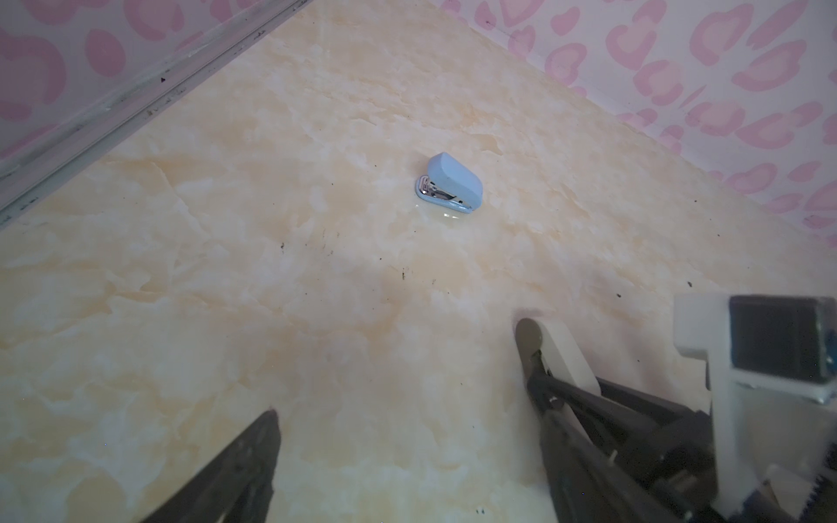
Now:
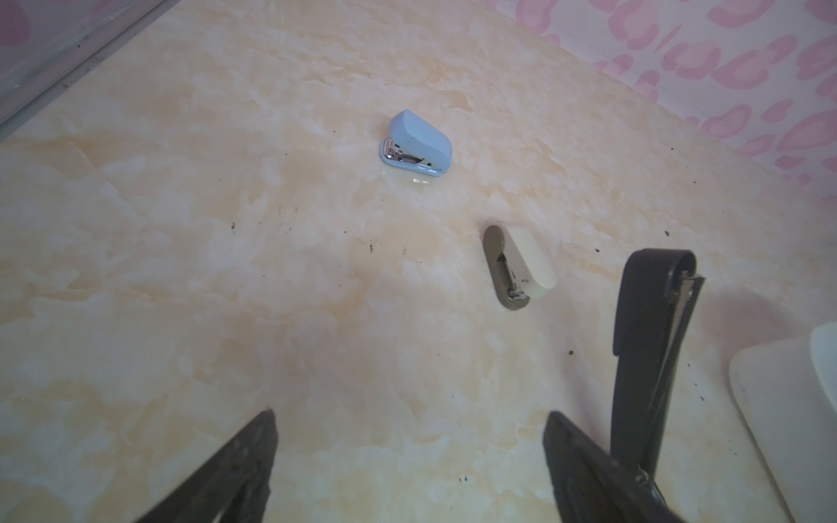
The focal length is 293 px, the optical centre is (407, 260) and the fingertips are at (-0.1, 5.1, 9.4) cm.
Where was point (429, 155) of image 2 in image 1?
[461, 193]
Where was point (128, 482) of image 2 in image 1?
[175, 474]
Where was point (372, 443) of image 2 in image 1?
[395, 463]
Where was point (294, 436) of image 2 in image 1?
[323, 448]
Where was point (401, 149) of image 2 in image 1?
[436, 186]
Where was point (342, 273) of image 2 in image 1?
[375, 297]
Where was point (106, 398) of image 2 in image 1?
[163, 393]
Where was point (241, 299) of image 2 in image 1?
[284, 313]
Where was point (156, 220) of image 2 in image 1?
[217, 235]
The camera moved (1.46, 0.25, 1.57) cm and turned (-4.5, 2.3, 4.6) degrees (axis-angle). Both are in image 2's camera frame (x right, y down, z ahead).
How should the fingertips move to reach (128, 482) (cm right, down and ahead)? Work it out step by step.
In image 1: (175, 474)
Lens distortion: small
Without the rotation = (175, 474) rotated by (4.5, -2.3, -4.6) degrees = (186, 464)
Disparity in x = 186 − 128 = 58 px
Pixels from centre = 186 − 407 = -221 px
Depth = (focal length × move right − pixels from centre × move ahead) ÷ disparity = (293 × 1.46 − (-221) × 1.57) ÷ 58 = (427.78 − (-346.97)) ÷ 58 = 774.75 ÷ 58 = 13.4 cm
Right of the camera ≈ -12.8 cm
Down from the camera ≈ 9.5 cm
From the fingertips = (right, down, depth) − fingertips = (-12.8, 9.5, 13.4) − (-0.1, 5.1, 9.4) = (-12.7, 4.4, 4.0) cm
Between the fingers? no
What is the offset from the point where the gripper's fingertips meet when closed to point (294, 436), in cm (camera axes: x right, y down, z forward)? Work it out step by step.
In image 1: (323, 448)
Lens distortion: small
Without the rotation = (323, 448) rotated by (4.5, -2.3, -4.6) degrees = (328, 425)
Disparity in x = 328 − 294 = 34 px
Pixels from centre = 328 − 407 = -79 px
Depth = (focal length × move right − pixels from centre × move ahead) ÷ disparity = (293 × 1.46 − (-79) × 1.57) ÷ 34 = (427.78 − (-124.03)) ÷ 34 = 551.81 ÷ 34 = 16.2 cm
Right of the camera ≈ -6.3 cm
Down from the camera ≈ 9.1 cm
From the fingertips = (right, down, depth) − fingertips = (-6.3, 9.1, 16.2) − (-0.1, 5.1, 9.4) = (-6.2, 4.0, 6.8) cm
Between the fingers? no
